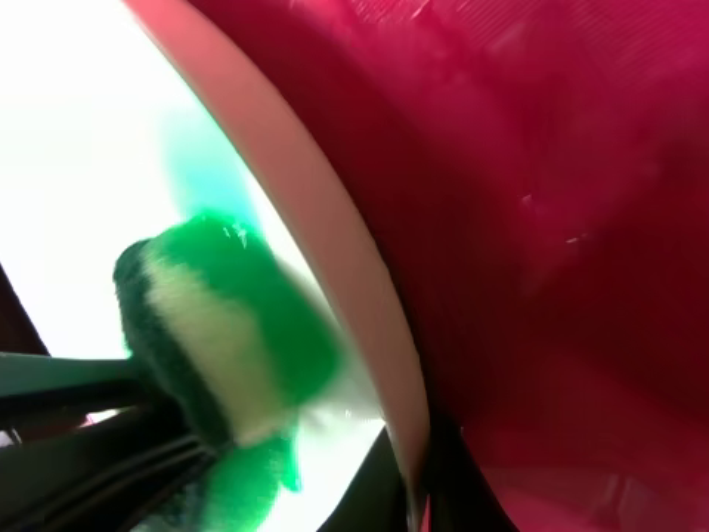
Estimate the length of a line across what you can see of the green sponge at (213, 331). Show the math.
True span ≈ 3.1 cm
Edge pixels: (156, 379), (286, 272)
Span in the image = √((286 - 156)² + (379 - 272)²) = 168 px
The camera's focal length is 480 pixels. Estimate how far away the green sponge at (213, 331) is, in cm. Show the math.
Distance from the camera = focal length × true span / span in the image = 480 × 3.1 / 168 = 8.9 cm
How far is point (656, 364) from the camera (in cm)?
6.6
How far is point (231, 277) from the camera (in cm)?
9.1
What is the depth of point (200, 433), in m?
0.095
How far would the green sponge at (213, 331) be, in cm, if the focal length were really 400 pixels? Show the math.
Distance from the camera = focal length × true span / span in the image = 400 × 3.1 / 168 = 7.4 cm
